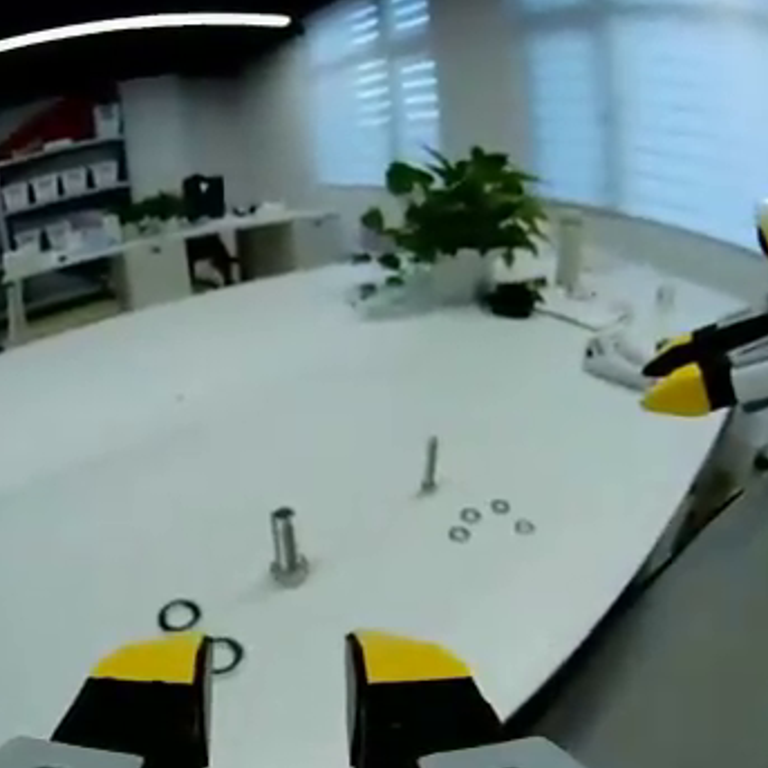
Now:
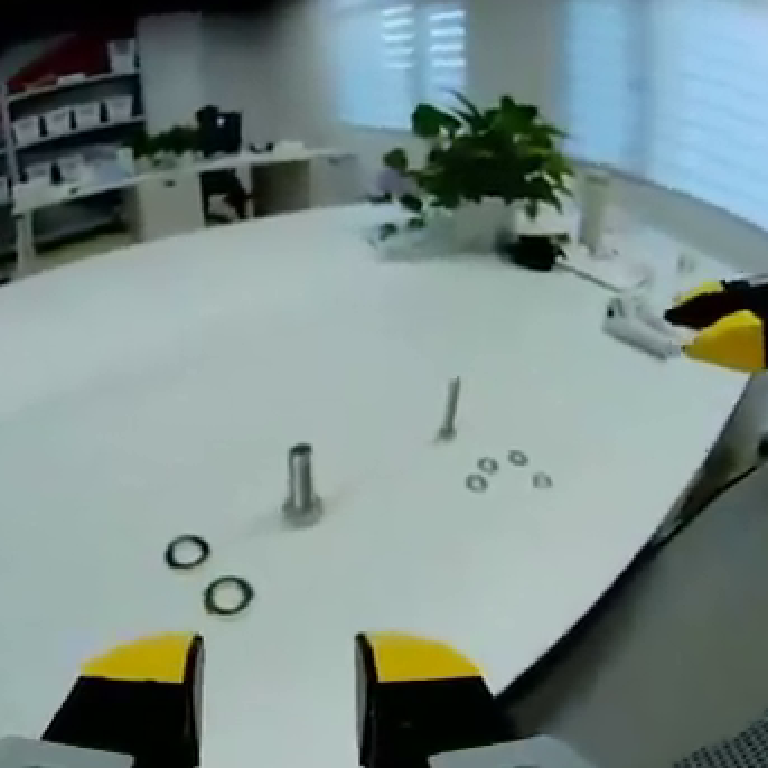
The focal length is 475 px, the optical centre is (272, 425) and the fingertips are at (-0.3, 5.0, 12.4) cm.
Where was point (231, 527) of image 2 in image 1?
[221, 590]
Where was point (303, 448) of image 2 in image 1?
[285, 512]
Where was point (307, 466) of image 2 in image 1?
[291, 529]
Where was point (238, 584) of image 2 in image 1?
[229, 644]
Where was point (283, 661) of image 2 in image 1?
[275, 716]
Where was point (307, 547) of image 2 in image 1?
[296, 606]
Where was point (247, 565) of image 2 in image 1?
[237, 626]
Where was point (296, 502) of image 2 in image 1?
[282, 563]
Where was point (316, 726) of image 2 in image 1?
out of view
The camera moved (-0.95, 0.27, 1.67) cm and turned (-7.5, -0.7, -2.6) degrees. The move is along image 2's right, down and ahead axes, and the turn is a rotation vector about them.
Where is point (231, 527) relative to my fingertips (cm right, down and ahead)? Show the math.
Same point in image 1: (221, 590)
Lens distortion: small
Without the rotation = (221, 590) rotated by (7.5, 0.7, 2.6) degrees = (223, 521)
Parallax in x = 223 − 231 = -8 px, too small to triangulate
Depth by eye ≈ 37.7 cm
Right of the camera ≈ -3.3 cm
Down from the camera ≈ 8.3 cm
From the fingertips = (right, down, depth) − fingertips = (-3.3, 8.3, 37.7) − (-0.3, 5.0, 12.4) = (-3.0, 3.3, 25.3) cm
Between the fingers? no
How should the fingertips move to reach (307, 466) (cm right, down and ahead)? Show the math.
Same point in image 1: (291, 529)
Lens distortion: small
Without the rotation = (291, 529) rotated by (7.5, 0.7, 2.6) degrees = (293, 466)
Parallax in x = 293 − 307 = -14 px
Pixels from centre = 293 − 272 = 21 px
Depth = (focal length × move right − pixels from centre × move ahead) / parallax = (475 × (-0.95) − 21 × 1.67) / (-14) = (-451.25 − 35.07) / (-14) = -486.32 / (-14) = 34.7 cm
Right of the camera = (x − centre x) × depth / focal length = (307 − 272) × 34.7 / 475 = 2.6 cm
Down from the camera = (y − centre y) × depth / focal length = (466 − 425) × 34.7 / 475 = 3.0 cm
From the fingertips = (right, down, depth) − fingertips = (2.6, 3.0, 34.7) − (-0.3, 5.0, 12.4) = (2.9, -2.0, 22.3) cm
Between the fingers? no
